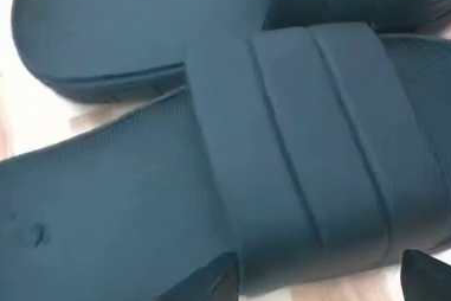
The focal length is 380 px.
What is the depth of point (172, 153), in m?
0.154
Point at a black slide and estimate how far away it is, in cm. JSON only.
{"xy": [348, 146], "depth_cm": 11.3}
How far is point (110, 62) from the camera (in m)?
0.166
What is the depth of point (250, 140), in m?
0.111
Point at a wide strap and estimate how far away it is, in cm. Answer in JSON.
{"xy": [329, 183], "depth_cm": 10.9}
